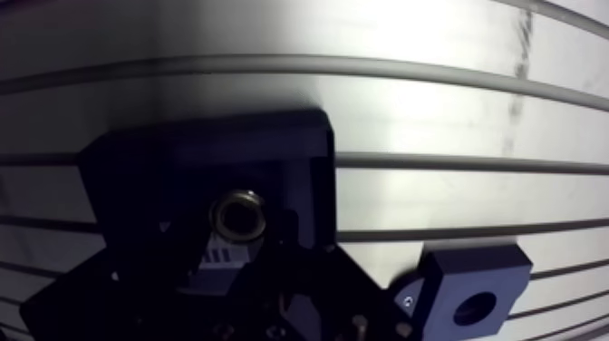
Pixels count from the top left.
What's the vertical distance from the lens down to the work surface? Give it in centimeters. Around 16.9 centimetres.
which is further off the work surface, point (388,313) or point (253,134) Point (388,313).
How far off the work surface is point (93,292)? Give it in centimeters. Around 9.2 centimetres.
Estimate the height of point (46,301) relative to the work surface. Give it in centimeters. Around 10.5 centimetres.
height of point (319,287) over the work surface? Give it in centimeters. Around 7.8 centimetres.
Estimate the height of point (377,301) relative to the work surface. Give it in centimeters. Around 9.7 centimetres.
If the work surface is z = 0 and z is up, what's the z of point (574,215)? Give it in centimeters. Around 0.0 centimetres.
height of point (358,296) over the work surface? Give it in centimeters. Around 9.4 centimetres.
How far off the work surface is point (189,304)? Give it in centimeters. Around 9.8 centimetres.
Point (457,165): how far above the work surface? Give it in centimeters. Around 0.0 centimetres.
